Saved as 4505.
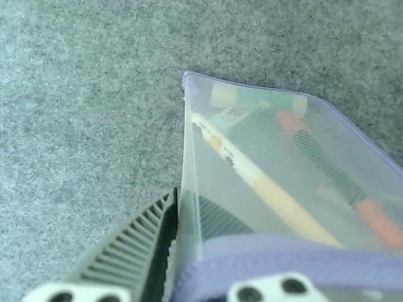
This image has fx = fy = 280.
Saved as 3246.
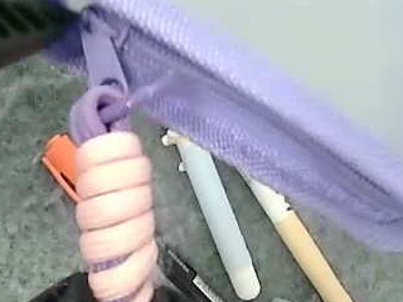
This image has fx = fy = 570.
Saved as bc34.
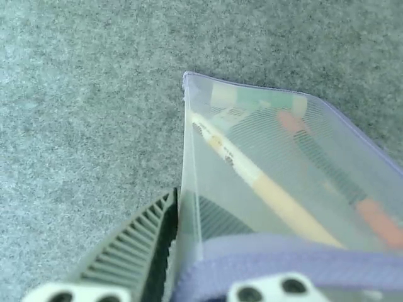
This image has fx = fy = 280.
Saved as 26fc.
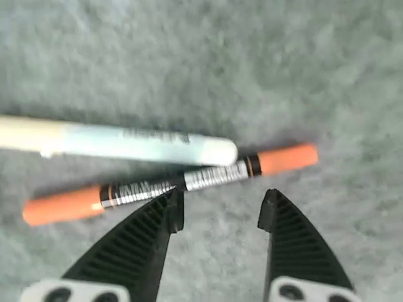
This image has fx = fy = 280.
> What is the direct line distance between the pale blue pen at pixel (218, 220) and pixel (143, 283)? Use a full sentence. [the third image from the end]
A straight line from the pale blue pen at pixel (218, 220) to pixel (143, 283) would be 4.9 inches long.
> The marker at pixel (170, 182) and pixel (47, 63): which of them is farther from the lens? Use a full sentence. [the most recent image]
Comparing how far the marker at pixel (170, 182) and pixel (47, 63) are from the camera, the farther is the marker at pixel (170, 182).
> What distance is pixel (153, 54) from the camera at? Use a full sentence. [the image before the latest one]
The estimated depth of pixel (153, 54) from the camera is 10.1 inches.
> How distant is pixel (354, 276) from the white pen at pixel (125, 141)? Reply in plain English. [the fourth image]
Straight-line distance, the white pen at pixel (125, 141) to pixel (354, 276): 6.7 inches.
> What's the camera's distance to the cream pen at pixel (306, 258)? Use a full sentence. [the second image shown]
Measured from the camera, the cream pen at pixel (306, 258) is 10.0 inches away.
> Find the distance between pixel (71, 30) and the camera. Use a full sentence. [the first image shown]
The depth of pixel (71, 30) is 10.0 inches.
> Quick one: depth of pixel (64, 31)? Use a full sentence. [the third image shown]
Seen from the camera, pixel (64, 31) lies at a depth of 10.0 inches.
